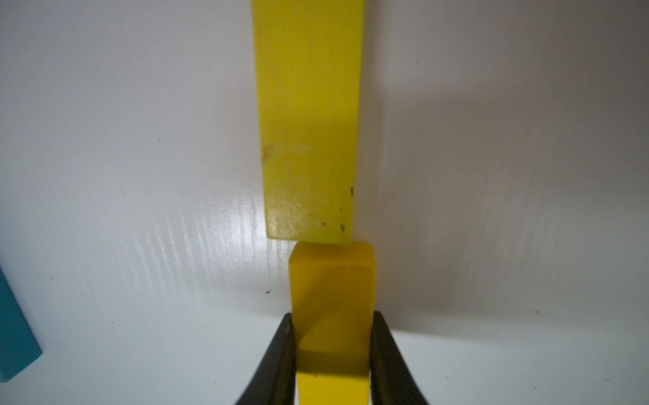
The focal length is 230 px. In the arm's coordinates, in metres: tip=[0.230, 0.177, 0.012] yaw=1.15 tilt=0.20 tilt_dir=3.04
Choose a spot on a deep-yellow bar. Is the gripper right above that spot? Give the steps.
Deep-yellow bar: pixel (331, 280)
Where the gripper would land: (331, 327)
Gap right in the picture ~ 0.000 m
Gap up in the picture ~ 0.029 m
Picture right, in the arm's axes = (cos(yaw), sin(yaw)) = (cos(1.15), sin(1.15)) = (0.408, 0.913)
Picture up, in the arm's axes = (-sin(yaw), cos(yaw)) = (-0.913, 0.408)
Move = gap right * picture right + gap up * picture up = 0.000 * (0.408, 0.913) + 0.029 * (-0.913, 0.408) = (-0.026, 0.012) m
New position = tip + move = (0.230, 0.177) + (-0.026, 0.012) = (0.204, 0.189) m
Distance to move = sqrt((-0.026)**2 + 0.012**2) = 0.029 m
Lined up (within 0.02 m)? 0.029 >= 0.02, so no
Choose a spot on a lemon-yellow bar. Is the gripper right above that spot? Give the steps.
Lemon-yellow bar: pixel (309, 123)
Where the gripper would land: (331, 327)
Gap right in the picture ~ -0.007 m
Gap up in the picture ~ 0.076 m
Picture right, in the arm's axes = (cos(yaw), sin(yaw)) = (cos(1.15), sin(1.15)) = (0.408, 0.913)
Picture up, in the arm's axes = (-sin(yaw), cos(yaw)) = (-0.913, 0.408)
Move = gap right * picture right + gap up * picture up = -0.007 * (0.408, 0.913) + 0.076 * (-0.913, 0.408) = (-0.072, 0.025) m
New position = tip + move = (0.230, 0.177) + (-0.072, 0.025) = (0.158, 0.202) m
Distance to move = sqrt((-0.072)**2 + 0.025**2) = 0.076 m
Lined up (within 0.02 m)? 0.076 >= 0.02, so no
